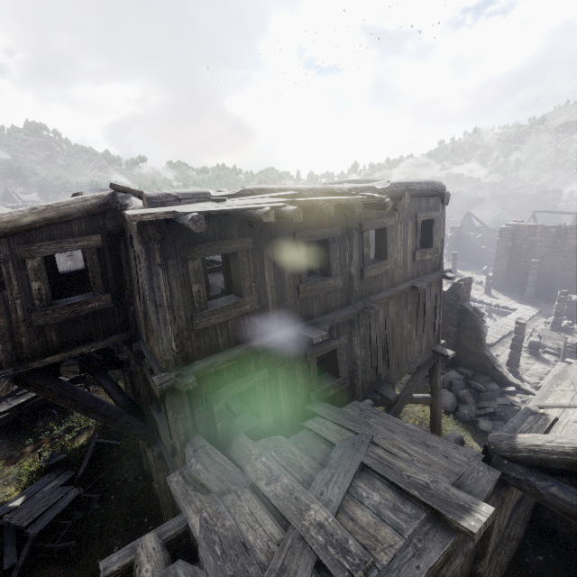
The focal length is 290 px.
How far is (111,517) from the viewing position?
867 centimetres

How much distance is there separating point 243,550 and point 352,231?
245 inches

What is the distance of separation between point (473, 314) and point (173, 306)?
50.2 feet

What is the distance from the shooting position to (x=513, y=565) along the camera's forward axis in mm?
7688

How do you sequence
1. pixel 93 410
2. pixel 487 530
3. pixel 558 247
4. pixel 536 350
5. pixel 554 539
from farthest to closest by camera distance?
pixel 558 247, pixel 536 350, pixel 554 539, pixel 93 410, pixel 487 530

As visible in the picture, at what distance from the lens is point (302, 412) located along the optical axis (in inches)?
274

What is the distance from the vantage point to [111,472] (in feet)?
32.8

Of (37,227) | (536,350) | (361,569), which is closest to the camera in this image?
(361,569)

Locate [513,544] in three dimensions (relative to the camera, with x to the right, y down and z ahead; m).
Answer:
(5.88, 6.69, 7.55)

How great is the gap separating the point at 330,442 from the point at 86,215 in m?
6.42

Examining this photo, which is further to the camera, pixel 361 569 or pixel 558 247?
pixel 558 247

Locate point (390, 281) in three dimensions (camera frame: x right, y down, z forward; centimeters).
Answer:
(296, -20, 834)

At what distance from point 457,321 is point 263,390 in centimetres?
1340

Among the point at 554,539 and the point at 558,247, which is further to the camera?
the point at 558,247

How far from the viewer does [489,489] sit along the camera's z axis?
13.1 ft

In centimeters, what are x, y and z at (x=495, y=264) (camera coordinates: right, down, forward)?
(2195, -253, 3061)

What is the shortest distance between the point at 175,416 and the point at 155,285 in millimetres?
2368

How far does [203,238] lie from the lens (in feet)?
16.3

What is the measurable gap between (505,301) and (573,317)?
5.01m

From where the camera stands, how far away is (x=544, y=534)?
845 centimetres

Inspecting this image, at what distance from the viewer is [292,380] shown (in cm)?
664

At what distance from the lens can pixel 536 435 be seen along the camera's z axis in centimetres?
421

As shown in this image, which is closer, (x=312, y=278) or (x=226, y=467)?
(x=226, y=467)
